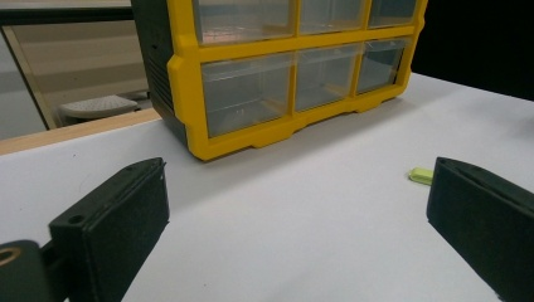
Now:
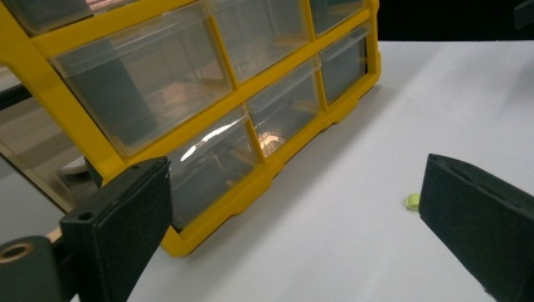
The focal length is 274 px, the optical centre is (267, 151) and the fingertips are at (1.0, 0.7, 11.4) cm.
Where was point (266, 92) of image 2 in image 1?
[316, 51]
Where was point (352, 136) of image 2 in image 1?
[369, 124]
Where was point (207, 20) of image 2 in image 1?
out of view
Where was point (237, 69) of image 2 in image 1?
[301, 21]
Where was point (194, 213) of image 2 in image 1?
[223, 130]
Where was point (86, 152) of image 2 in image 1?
[174, 18]
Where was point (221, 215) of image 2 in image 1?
[243, 140]
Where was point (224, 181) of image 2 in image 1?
[252, 118]
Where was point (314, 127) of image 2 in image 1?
[339, 106]
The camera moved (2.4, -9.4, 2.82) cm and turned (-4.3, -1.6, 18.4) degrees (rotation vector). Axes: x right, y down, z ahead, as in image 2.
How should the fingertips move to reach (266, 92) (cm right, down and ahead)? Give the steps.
In image 1: (316, 51)
Lens distortion: small
Corrected for the turn = (316, 51) rotated by (4.3, 1.6, -18.4) degrees = (287, 15)
Disparity in y = 15 - 92 = -77 px
Pixels from centre = 15 - 151 = -136 px
Depth = (focal length · move down - pixels from centre · move ahead) / disparity = (274 · (-9.4) - (-136) · 2.82) / (-77) = (-2575.6 - (-383.52)) / (-77) = -2192.08 / (-77) = 28.5 cm
Right of the camera = (x - centre x) · depth / focal length = (266 - 267) · 28.5 / 274 = -0.1 cm
Down from the camera = (y - centre y) · depth / focal length = (92 - 151) · 28.5 / 274 = -6.1 cm
From the fingertips = (right, down, depth) - fingertips = (-0.1, -6.1, 28.5) - (1.0, 0.7, 11.4) = (-1.1, -6.8, 17.1) cm
Between the fingers? no
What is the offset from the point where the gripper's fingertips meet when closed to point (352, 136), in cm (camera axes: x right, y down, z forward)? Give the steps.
In image 1: (369, 124)
Lens distortion: small
Corrected for the turn = (369, 124) rotated by (4.3, 1.6, -18.4) degrees = (362, 70)
Disparity in y = 70 - 136 = -66 px
Pixels from centre = 70 - 151 = -81 px
Depth = (focal length · move down - pixels from centre · move ahead) / disparity = (274 · (-9.4) - (-81) · 2.82) / (-66) = (-2575.6 - (-228.42)) / (-66) = -2347.18 / (-66) = 35.6 cm
Right of the camera = (x - centre x) · depth / focal length = (352 - 267) · 35.6 / 274 = 11.0 cm
Down from the camera = (y - centre y) · depth / focal length = (136 - 151) · 35.6 / 274 = -1.9 cm
From the fingertips = (right, down, depth) - fingertips = (11.0, -1.9, 35.6) - (1.0, 0.7, 11.4) = (10.0, -2.6, 24.2) cm
Between the fingers? no
